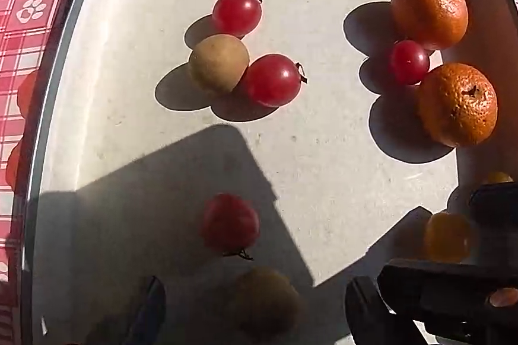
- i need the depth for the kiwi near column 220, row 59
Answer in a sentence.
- The estimated depth of the kiwi near column 220, row 59 from the camera is 0.14 m.
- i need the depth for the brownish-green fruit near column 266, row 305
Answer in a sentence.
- The estimated depth of the brownish-green fruit near column 266, row 305 from the camera is 0.12 m.
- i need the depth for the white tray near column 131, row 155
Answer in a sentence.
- The estimated depth of the white tray near column 131, row 155 from the camera is 0.15 m.
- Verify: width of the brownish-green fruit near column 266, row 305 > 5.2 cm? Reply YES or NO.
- NO
